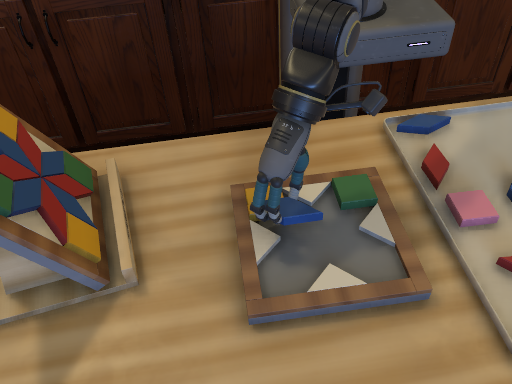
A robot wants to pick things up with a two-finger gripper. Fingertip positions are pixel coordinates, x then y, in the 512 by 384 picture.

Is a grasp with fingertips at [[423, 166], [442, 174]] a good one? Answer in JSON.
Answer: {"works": false, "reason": "too_narrow"}

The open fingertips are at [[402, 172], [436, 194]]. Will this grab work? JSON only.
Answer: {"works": false, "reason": "slips"}

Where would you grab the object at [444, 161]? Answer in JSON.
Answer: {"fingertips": [[415, 161], [453, 174]]}

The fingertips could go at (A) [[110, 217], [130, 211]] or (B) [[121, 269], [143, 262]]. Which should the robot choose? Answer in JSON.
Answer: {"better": "A", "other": "off_balance"}

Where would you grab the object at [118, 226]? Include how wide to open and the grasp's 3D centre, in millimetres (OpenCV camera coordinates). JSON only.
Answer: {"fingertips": [[108, 221], [134, 214]], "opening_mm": 36, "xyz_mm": [-189, 37, 666]}

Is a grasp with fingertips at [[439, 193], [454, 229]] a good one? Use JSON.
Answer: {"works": false, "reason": "slips"}

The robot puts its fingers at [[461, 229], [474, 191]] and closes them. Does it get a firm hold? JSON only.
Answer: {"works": true}

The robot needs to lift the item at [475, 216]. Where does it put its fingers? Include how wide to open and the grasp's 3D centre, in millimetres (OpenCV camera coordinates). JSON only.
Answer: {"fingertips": [[443, 211], [496, 208]], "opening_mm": 74, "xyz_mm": [296, 25, 656]}

